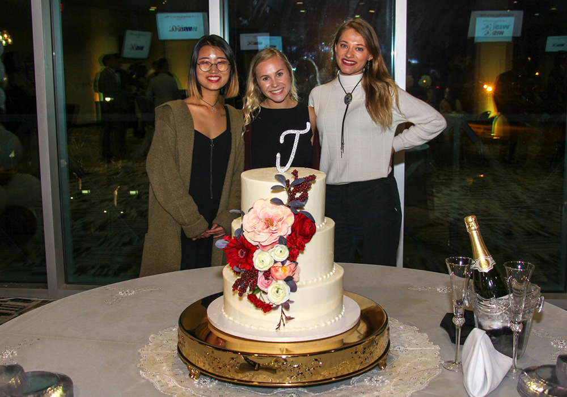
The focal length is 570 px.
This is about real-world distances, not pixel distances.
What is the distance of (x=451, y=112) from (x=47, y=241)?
287 centimetres

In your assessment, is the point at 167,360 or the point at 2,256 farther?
the point at 2,256

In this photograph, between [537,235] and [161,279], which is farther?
[537,235]

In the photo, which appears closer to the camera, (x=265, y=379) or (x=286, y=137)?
(x=265, y=379)

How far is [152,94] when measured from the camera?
385 cm

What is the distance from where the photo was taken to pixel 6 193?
3988 millimetres

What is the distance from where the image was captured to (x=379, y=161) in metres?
2.71

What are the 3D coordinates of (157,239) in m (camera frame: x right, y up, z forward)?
(-0.59, -0.19, 2.64)

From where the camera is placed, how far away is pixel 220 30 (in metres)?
3.67

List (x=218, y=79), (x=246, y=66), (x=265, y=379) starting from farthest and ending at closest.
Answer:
(x=246, y=66) > (x=218, y=79) > (x=265, y=379)

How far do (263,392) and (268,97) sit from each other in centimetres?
172

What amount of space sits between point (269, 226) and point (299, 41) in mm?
2596

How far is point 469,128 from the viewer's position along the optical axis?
3701 millimetres

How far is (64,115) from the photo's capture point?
3836 mm

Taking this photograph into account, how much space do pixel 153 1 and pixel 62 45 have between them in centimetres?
68

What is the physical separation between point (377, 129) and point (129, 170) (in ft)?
6.55

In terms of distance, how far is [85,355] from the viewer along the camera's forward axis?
4.72 feet

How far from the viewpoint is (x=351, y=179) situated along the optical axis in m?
2.70

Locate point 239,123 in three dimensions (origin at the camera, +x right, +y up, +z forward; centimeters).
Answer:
(-21, 36, 271)

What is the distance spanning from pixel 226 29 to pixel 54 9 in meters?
1.14

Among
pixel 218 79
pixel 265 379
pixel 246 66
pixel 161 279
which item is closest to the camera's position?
pixel 265 379

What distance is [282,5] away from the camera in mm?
3646

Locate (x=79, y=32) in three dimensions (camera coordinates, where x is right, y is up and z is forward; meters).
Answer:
(-1.37, 1.12, 3.81)
